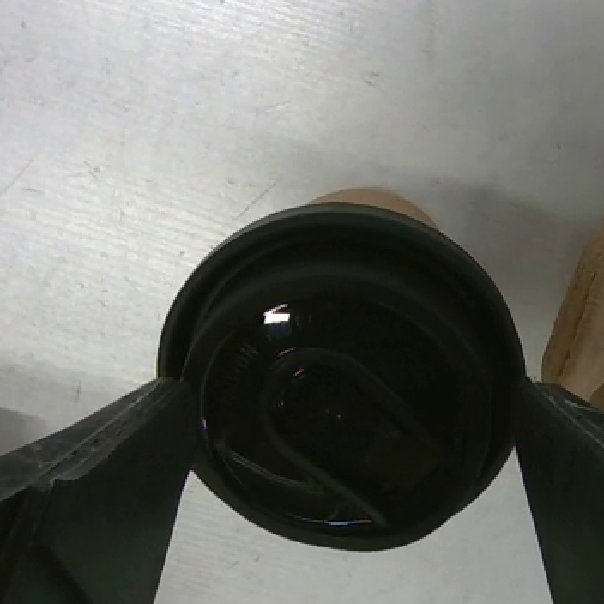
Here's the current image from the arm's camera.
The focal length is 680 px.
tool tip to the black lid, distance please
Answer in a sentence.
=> The distance from the fingertips to the black lid is 7 millimetres.
